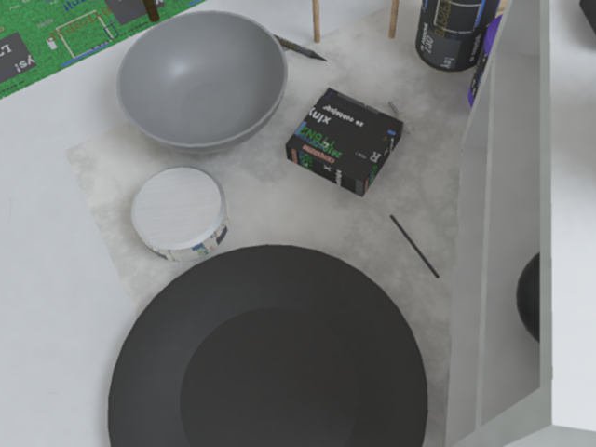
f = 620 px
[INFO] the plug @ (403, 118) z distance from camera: 612 millimetres
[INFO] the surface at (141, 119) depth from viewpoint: 600 millimetres
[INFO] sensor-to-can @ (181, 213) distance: 550 millimetres
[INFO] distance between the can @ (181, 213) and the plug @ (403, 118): 238 millimetres
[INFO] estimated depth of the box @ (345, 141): 583 millimetres
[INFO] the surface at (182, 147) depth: 560 millimetres
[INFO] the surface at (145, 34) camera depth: 616 millimetres
